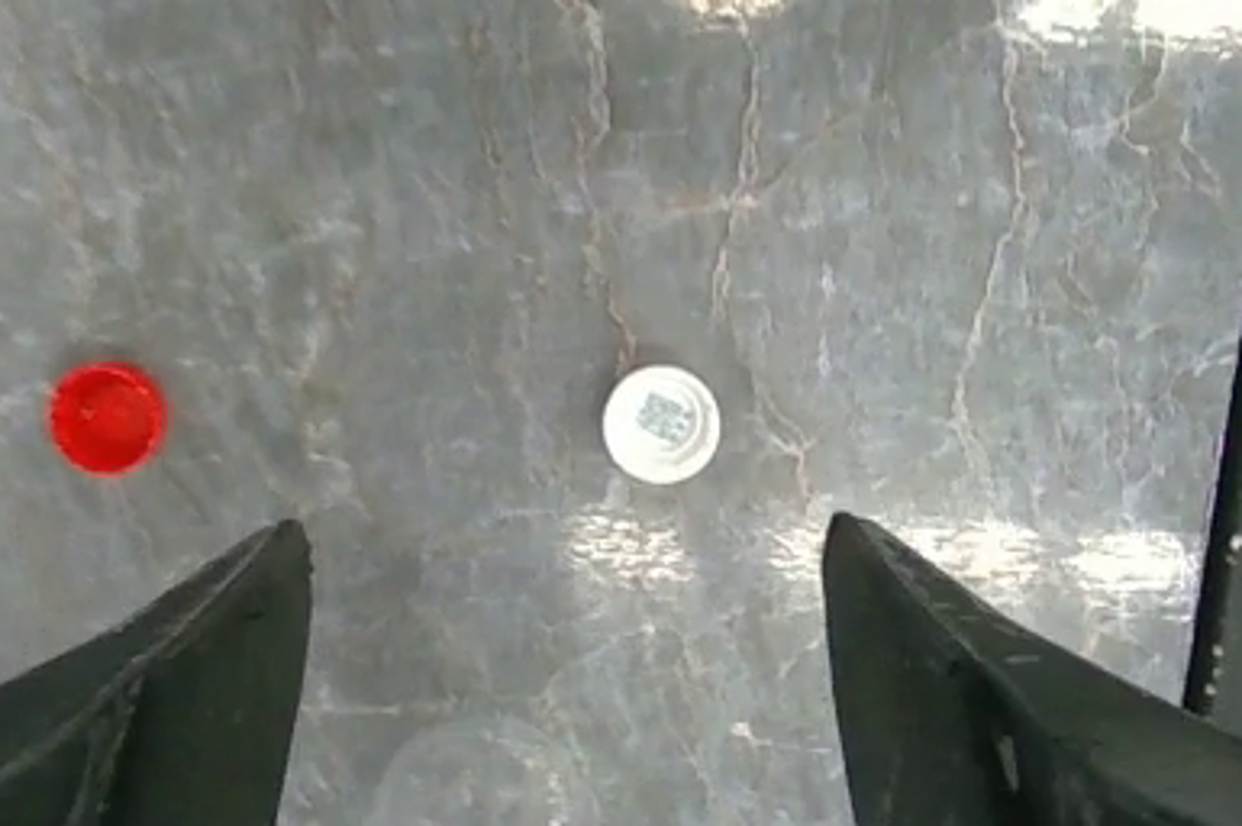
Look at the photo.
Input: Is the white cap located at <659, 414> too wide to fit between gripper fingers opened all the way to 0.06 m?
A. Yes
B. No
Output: B
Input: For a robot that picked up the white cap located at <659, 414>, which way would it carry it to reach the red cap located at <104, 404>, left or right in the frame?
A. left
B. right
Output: A
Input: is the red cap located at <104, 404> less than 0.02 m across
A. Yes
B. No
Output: B
